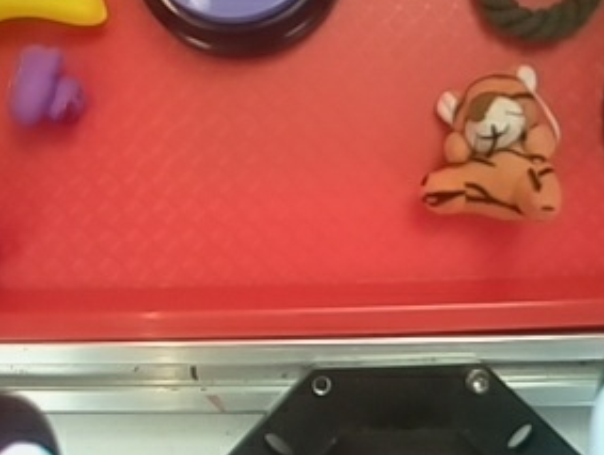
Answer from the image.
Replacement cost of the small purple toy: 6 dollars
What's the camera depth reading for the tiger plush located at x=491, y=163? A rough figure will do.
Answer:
about 262 mm
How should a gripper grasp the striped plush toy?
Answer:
Gently, around its soft body.
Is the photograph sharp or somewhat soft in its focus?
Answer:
The photograph is somewhat soft, with fine details slightly blurred.
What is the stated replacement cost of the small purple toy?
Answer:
The stated replacement cost is 6 dollars.
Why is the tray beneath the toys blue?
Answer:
The tray is not blue; it is red.
